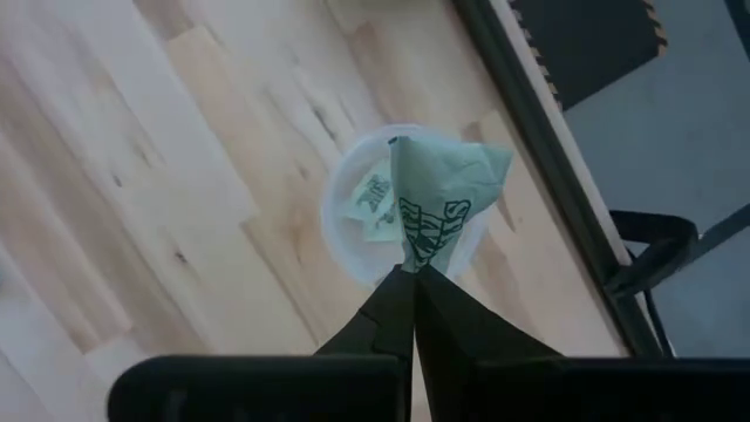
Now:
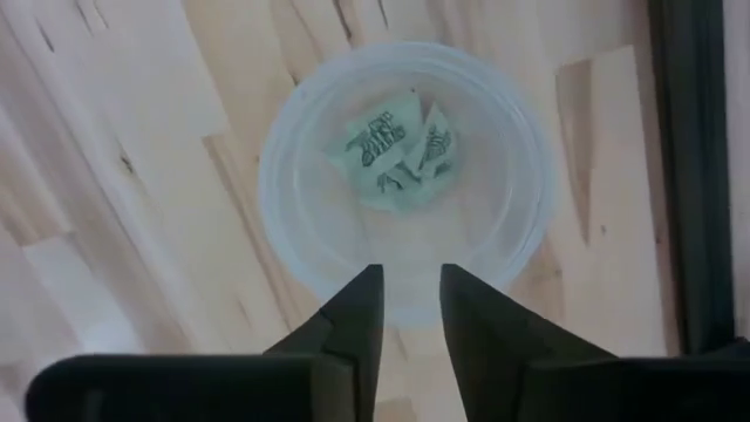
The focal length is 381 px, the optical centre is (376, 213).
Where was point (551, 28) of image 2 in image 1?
[450, 110]
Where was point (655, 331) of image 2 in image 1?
[577, 281]
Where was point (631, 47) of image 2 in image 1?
[496, 111]
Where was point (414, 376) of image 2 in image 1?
hidden
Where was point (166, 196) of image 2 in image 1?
[215, 275]
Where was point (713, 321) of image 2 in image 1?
[605, 262]
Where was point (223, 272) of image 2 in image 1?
[267, 326]
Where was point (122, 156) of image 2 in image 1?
[177, 252]
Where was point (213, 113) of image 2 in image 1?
[246, 204]
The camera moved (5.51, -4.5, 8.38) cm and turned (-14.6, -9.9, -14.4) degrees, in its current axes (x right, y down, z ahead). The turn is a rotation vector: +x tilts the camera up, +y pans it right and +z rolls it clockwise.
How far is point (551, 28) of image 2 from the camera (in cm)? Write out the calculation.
Match in image 1: (450, 110)
Lens distortion: small
Corrected for the turn = (450, 110) rotated by (14.6, 9.9, 14.4) degrees = (575, 22)
Shift in x = 575 - 551 = 24 px
Pixels from centre = 575 - 376 = 199 px
Depth = (focal length · move right - pixels from centre · move ahead) / shift = (381 · 5.51 - 199 · 8.38) / 24 = (2099.31 - 1667.62) / 24 = 431.69 / 24 = 18.0 cm
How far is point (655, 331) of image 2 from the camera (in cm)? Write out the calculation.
Match in image 1: (577, 281)
Lens distortion: small
Corrected for the turn = (577, 281) rotated by (14.6, 9.9, 14.4) degrees = (648, 246)
Shift in y = 246 - 331 = -85 px
Pixels from centre = 246 - 213 = 33 px
Depth = (focal length · move down - pixels from centre · move ahead) / shift = (381 · (-4.5) - 33 · 8.38) / (-85) = (-1714.5 - 276.54) / (-85) = -1991.04 / (-85) = 23.4 cm
